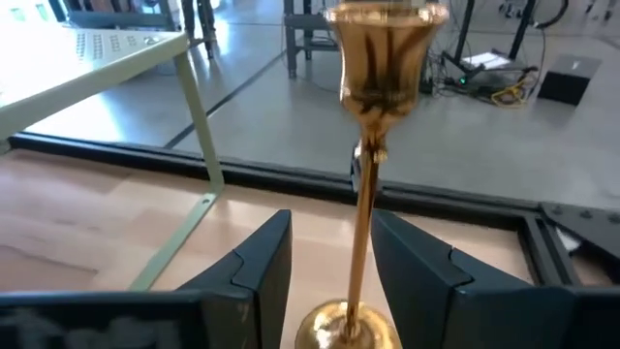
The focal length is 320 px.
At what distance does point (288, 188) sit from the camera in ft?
1.049

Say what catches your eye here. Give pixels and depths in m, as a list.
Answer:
- gold holder (373, 145): 0.104 m

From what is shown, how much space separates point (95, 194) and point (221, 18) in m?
4.857

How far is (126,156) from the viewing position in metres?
0.360

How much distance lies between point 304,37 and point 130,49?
2.839 metres

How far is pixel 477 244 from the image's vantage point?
0.855 ft

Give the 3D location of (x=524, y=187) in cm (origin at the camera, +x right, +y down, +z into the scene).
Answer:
(110.8, 7.6, 160.4)

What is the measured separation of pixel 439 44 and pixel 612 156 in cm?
182.1

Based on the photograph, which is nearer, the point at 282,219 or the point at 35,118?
the point at 282,219

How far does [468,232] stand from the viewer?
272 mm

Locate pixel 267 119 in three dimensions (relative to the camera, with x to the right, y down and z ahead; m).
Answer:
(-0.297, -0.386, 2.301)

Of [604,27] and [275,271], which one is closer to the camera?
[275,271]

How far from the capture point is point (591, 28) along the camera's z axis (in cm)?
374.6

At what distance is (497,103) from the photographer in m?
2.403

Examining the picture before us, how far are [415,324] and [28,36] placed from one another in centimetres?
34.4

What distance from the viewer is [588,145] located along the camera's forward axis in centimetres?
188.7

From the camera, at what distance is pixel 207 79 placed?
118.46 inches

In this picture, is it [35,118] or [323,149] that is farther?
[323,149]
